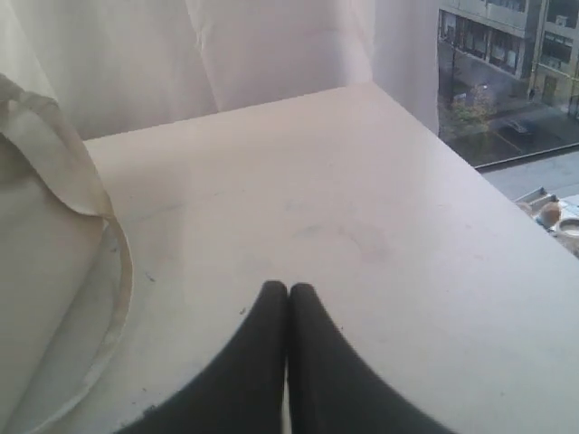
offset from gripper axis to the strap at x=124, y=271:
left by 15.0 cm, down by 14.0 cm
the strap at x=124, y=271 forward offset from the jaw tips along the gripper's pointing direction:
26.8 cm
